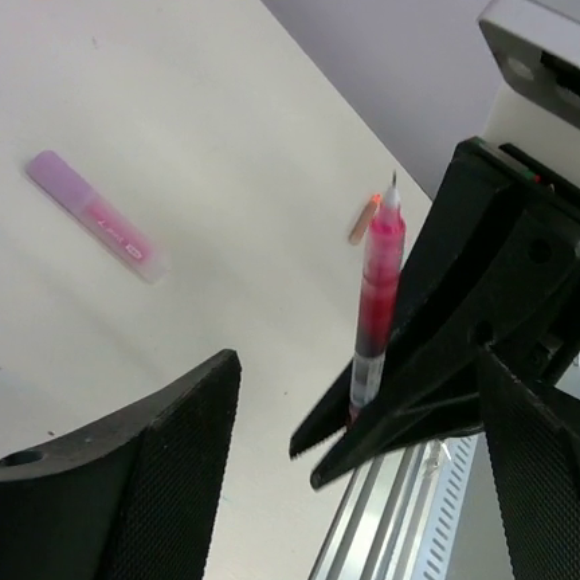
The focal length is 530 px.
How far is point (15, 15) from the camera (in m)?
0.418
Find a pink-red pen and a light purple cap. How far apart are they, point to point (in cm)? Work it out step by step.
Pink-red pen: at (387, 230), depth ≈ 12.4 cm
Light purple cap: at (47, 169), depth ≈ 36.8 cm
Difference in the image plane ≈ 23.8 cm
Depth difference = 36.8 - 12.4 = 24.4 cm
Total distance = sqrt(difference in the image plane^2 + depth difference^2) = sqrt(23.8^2 + 24.4^2) = 34.1 cm
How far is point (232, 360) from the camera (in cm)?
14.2
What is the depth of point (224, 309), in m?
0.438
